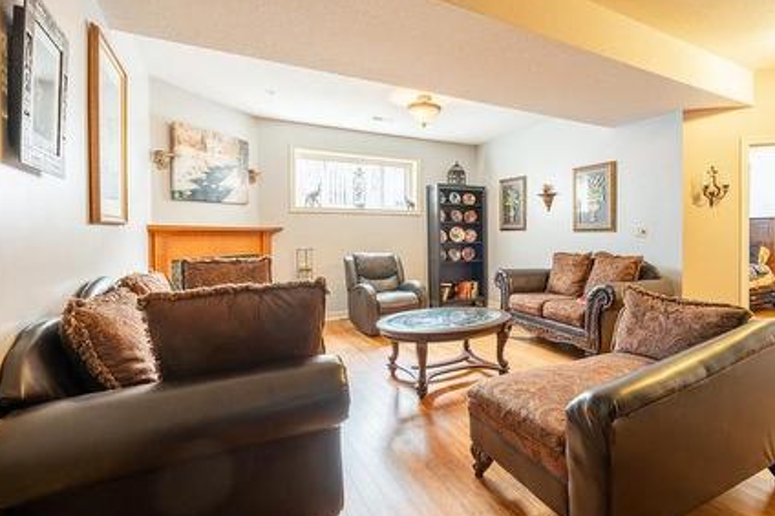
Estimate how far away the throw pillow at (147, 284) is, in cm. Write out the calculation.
Opposite edges: (117, 287), (168, 279)
Actual size ≈ 27.1 cm
Size in the image = √((168 − 117)² + (287 − 279)²) = 52 px
Focal length ≈ 390 px
Distance = focal length × actual size ÷ size in the image = 390 × 27.1 ÷ 52 = 203.2 cm
